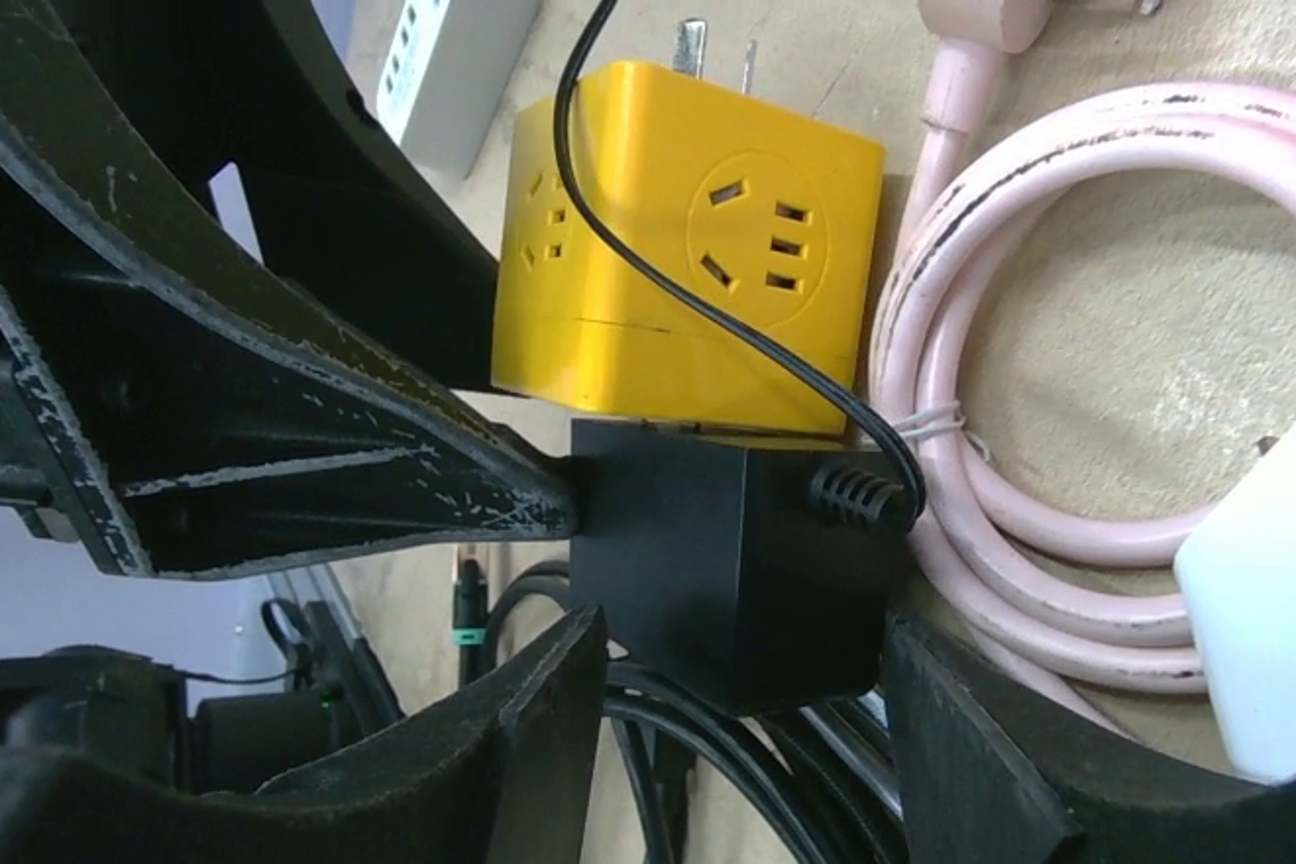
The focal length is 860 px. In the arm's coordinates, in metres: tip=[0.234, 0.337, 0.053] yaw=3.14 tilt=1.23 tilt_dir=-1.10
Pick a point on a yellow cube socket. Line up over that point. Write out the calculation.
Yellow cube socket: pixel (729, 185)
Where the gripper would land: (743, 633)
Error right in the picture: about 0.011 m
Error up in the picture: about 0.076 m
Picture right, in the arm's axes = (cos(yaw), sin(yaw)) = (cos(3.14), sin(3.14)) = (-1.000, 0.002)
Picture up, in the arm's axes = (-sin(yaw), cos(yaw)) = (-0.002, -1.000)
Move = error right * picture right + error up * picture up = 0.011 * (-1.000, 0.002) + 0.076 * (-0.002, -1.000) = (-0.011, -0.076) m
New position = tip + move = (0.234, 0.337) + (-0.011, -0.076) = (0.223, 0.261) m
Length of the move = sqrt((-0.011)^2 + (-0.076)^2) = 0.077 m
Lined up already (within 0.02 m)? 0.077 >= 0.02, so no
